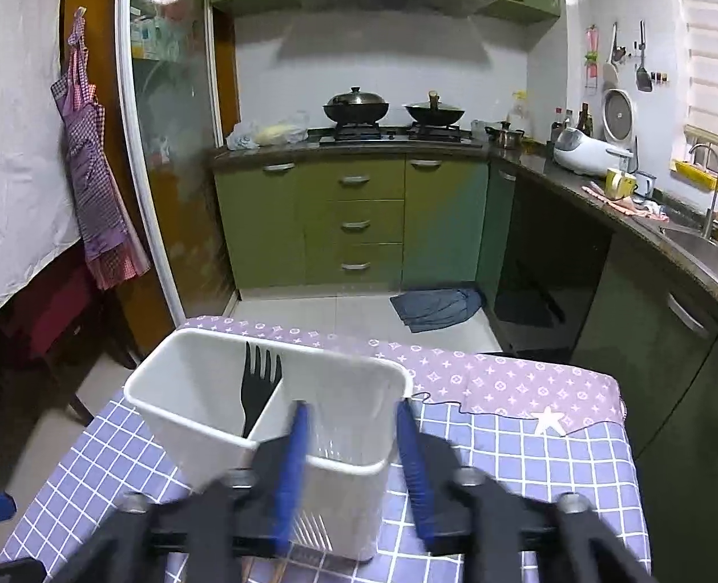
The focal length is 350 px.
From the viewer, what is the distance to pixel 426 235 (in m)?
1.696

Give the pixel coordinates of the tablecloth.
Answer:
[525, 488]

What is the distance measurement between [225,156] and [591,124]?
1.771 metres

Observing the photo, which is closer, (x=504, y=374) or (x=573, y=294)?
(x=504, y=374)

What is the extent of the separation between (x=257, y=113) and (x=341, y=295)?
3.860ft

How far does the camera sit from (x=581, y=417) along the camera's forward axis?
30.9 cm

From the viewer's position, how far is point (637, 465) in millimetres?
557

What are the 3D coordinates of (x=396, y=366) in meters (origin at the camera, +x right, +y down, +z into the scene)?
(0.018, 0.036, 0.164)

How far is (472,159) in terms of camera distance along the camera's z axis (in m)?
1.489

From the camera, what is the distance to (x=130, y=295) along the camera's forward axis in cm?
118.8

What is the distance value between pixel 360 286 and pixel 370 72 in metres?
1.230

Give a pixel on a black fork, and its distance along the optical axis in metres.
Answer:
(258,385), 0.193 metres

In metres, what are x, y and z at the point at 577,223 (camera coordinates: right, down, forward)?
(0.637, -0.215, 0.876)

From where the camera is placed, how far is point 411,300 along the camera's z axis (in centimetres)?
181.8

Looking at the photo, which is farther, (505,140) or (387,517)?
(505,140)

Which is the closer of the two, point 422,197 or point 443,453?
point 443,453

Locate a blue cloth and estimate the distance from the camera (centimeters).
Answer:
[438, 308], 175.8 centimeters

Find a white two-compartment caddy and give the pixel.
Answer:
(215,402)

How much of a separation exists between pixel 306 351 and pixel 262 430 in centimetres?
5.9

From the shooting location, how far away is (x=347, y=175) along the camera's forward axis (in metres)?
1.524

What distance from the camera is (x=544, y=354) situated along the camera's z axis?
1.110m
